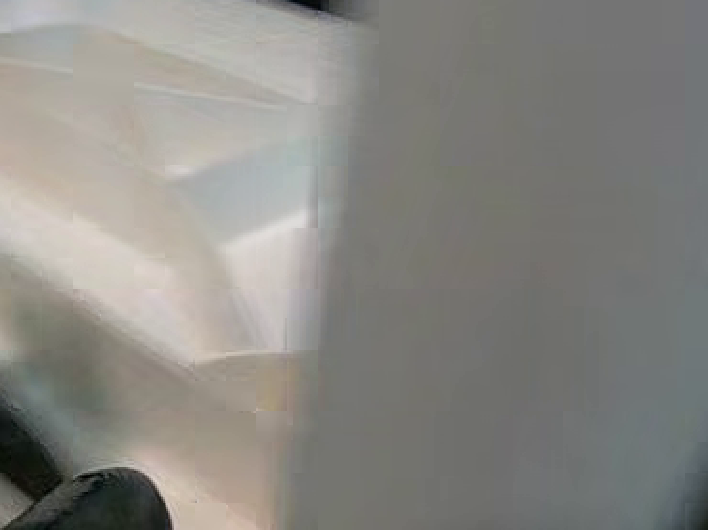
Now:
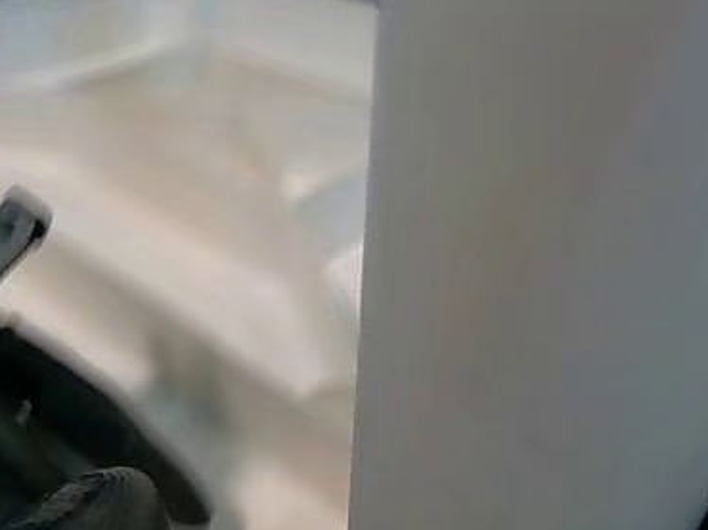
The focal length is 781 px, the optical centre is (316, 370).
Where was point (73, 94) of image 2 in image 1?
out of view
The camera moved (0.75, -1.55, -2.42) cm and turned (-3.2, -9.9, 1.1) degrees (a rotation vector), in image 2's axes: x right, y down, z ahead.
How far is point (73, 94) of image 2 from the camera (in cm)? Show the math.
Same point in image 1: out of view, so can't triangulate
Depth by eye ≈ 33.7 cm
